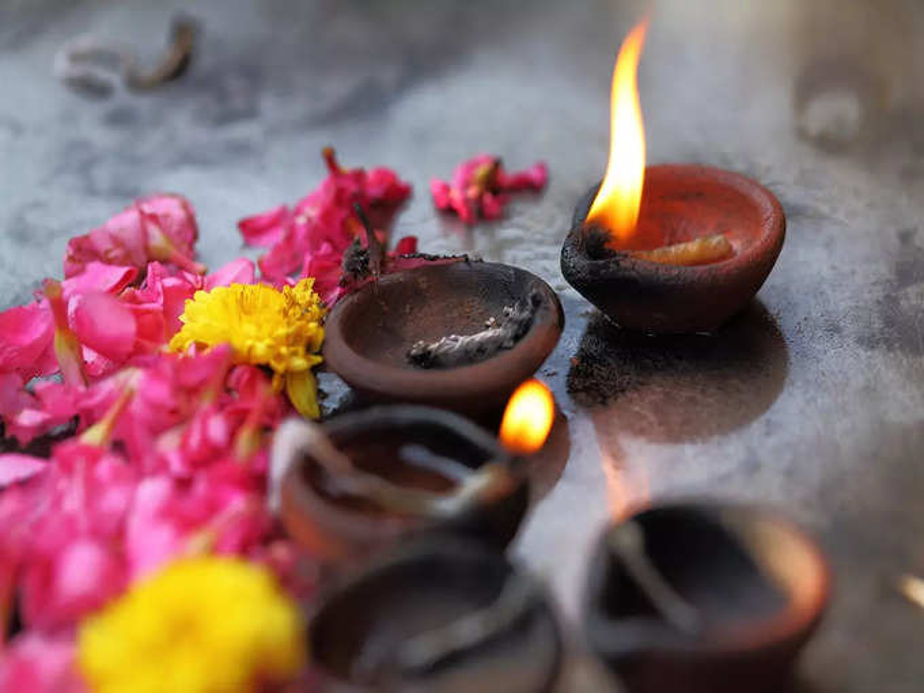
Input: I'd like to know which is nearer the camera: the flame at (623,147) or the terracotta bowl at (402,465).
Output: The terracotta bowl.
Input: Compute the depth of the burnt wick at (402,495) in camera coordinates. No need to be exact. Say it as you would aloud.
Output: Three hundred forty-six millimetres.
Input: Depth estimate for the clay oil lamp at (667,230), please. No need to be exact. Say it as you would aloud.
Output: Four hundred sixty-seven millimetres.
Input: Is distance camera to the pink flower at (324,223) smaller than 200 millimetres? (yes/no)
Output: No.
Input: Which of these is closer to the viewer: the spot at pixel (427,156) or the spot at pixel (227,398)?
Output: The spot at pixel (227,398).
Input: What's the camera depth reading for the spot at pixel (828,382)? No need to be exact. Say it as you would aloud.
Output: Four hundred nineteen millimetres.
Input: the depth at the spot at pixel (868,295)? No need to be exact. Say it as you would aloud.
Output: Four hundred fifty-three millimetres.
